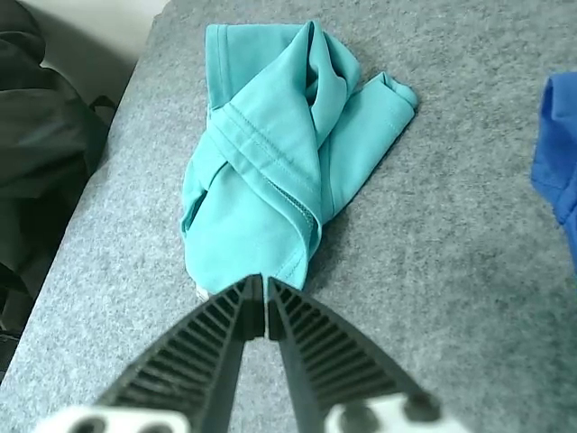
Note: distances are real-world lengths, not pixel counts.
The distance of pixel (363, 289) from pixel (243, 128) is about 13.0 centimeters.
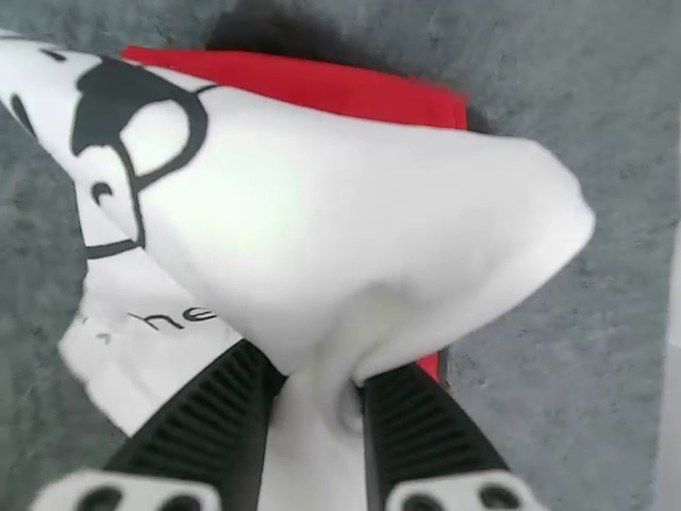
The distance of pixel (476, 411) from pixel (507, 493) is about 24.4 centimeters.
